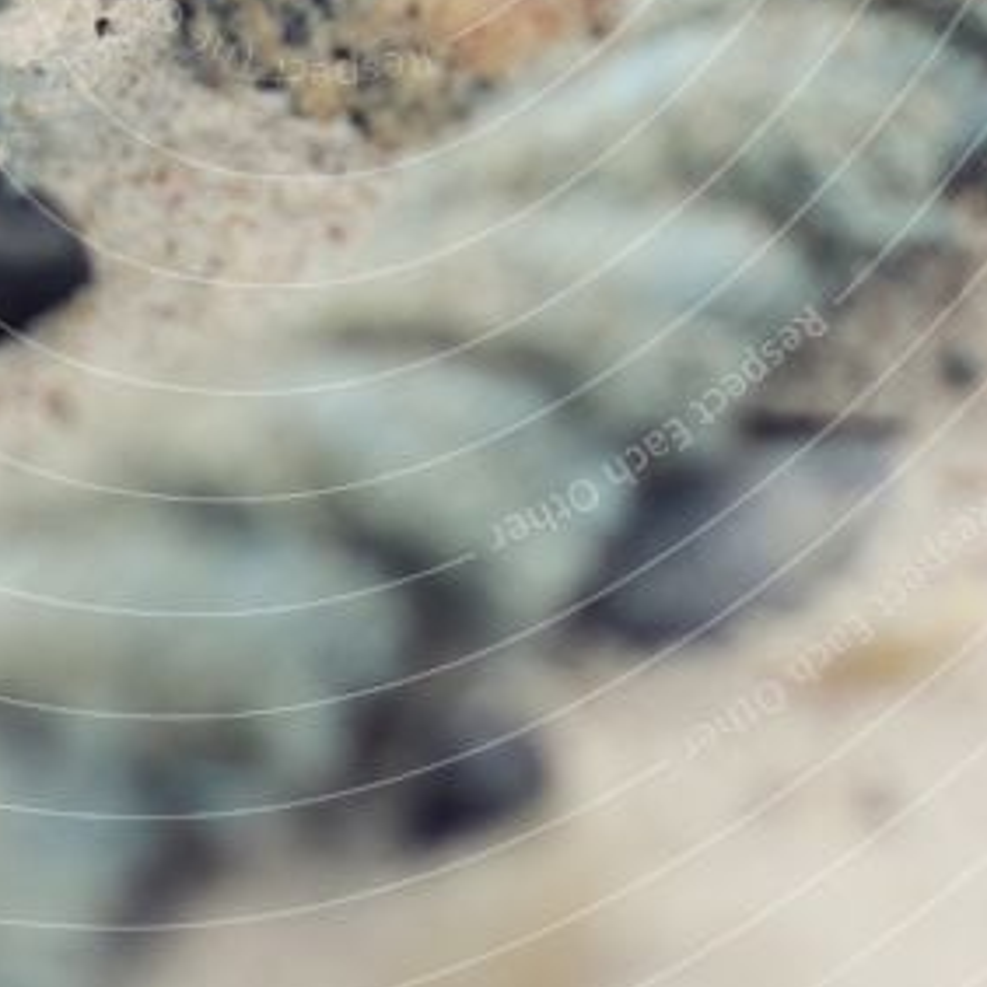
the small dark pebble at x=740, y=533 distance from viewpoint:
398 millimetres
